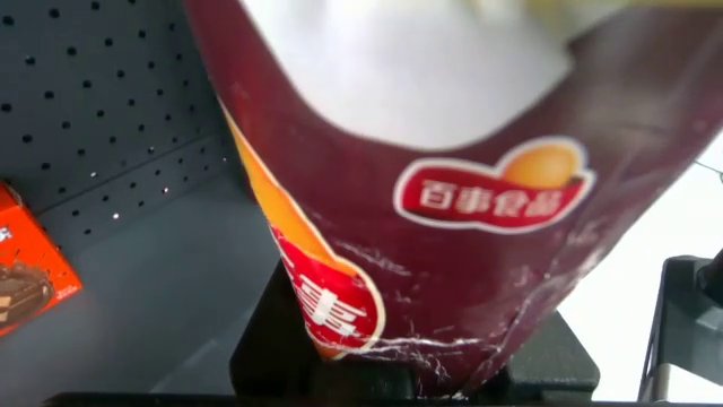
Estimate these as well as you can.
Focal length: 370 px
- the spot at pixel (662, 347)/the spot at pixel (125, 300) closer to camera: The spot at pixel (125, 300).
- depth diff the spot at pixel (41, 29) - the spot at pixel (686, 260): -24.8 cm.
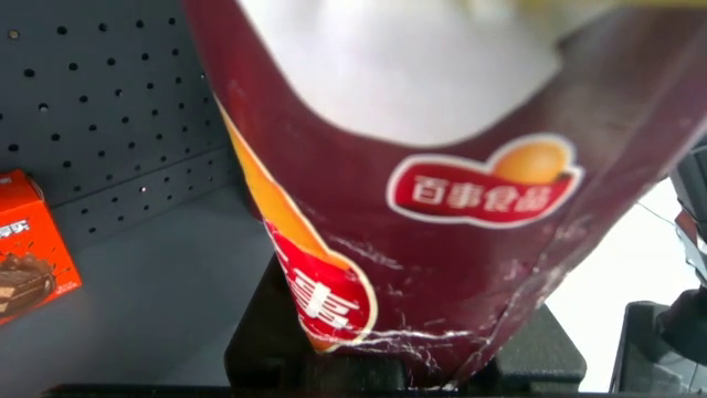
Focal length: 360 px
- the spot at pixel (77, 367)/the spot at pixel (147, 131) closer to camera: The spot at pixel (77, 367).
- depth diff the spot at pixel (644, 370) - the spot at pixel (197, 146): 7.5 cm.
